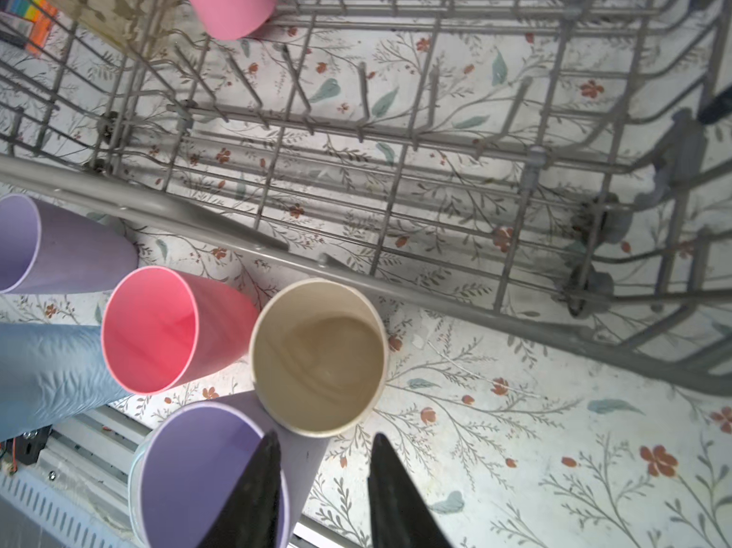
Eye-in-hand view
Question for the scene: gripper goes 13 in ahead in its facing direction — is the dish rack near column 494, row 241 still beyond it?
No
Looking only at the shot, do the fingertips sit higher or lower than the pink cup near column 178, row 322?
Lower
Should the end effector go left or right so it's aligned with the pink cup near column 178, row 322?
left
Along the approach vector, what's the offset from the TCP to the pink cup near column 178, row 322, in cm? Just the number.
17.1
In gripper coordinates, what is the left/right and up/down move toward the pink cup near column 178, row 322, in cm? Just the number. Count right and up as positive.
-12.6, -7.9
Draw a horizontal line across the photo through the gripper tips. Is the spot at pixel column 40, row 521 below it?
Yes
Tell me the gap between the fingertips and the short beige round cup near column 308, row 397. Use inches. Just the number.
5.0
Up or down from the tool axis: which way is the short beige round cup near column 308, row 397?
down
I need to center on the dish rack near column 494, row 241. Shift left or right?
right
